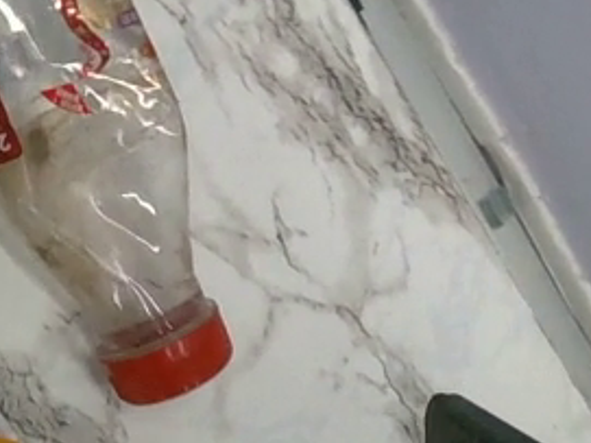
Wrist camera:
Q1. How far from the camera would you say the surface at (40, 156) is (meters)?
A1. 0.231 meters

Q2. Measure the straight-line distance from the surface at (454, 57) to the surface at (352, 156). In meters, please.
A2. 0.083 meters

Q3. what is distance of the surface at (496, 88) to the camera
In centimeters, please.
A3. 40.2 centimeters

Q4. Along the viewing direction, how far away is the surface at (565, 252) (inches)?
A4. 16.6 inches

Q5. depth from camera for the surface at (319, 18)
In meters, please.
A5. 0.349 meters

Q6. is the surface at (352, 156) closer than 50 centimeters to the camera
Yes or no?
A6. yes

